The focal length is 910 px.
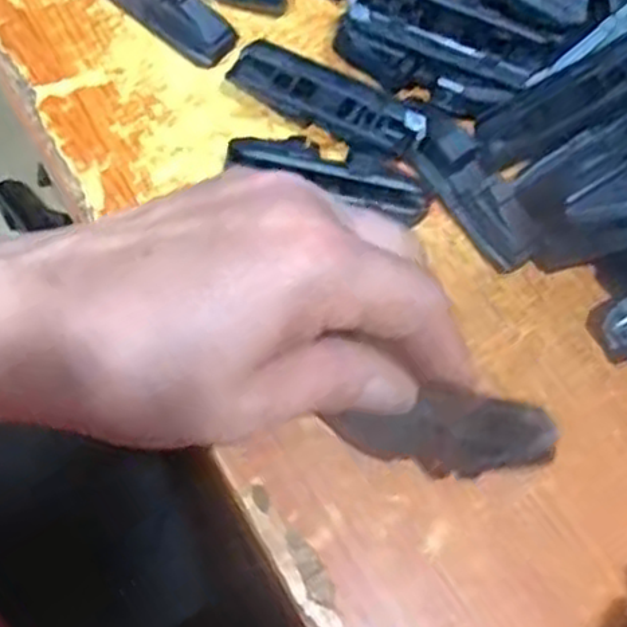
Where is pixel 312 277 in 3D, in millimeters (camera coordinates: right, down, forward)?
(0, -9, 226)

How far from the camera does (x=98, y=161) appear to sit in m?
0.323

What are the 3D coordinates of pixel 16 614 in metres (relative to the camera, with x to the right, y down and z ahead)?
(-0.158, 0.160, 0.486)

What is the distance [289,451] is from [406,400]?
4.6 cm

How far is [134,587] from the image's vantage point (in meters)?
0.492

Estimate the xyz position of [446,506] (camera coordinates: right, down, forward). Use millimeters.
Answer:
(43, 63, 299)

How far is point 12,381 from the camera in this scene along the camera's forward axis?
21.9 centimetres

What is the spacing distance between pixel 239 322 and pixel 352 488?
9.5cm

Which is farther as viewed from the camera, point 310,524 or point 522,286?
point 522,286

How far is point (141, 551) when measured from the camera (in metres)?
0.493

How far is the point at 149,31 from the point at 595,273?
0.190 metres

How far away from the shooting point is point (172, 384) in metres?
0.221

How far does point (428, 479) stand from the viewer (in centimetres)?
30.1

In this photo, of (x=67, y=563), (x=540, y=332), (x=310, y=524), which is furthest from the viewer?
(x=67, y=563)

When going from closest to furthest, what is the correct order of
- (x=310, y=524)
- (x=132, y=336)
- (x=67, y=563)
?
1. (x=132, y=336)
2. (x=310, y=524)
3. (x=67, y=563)

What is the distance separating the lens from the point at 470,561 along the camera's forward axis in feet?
0.969

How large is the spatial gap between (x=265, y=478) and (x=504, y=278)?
112 mm

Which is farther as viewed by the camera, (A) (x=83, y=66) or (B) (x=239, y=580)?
(B) (x=239, y=580)

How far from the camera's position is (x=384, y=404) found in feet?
0.894

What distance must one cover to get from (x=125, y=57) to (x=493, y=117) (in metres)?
0.139

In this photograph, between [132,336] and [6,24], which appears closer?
[132,336]

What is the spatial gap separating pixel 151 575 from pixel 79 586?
38 millimetres

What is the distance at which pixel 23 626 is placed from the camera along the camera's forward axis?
486 millimetres
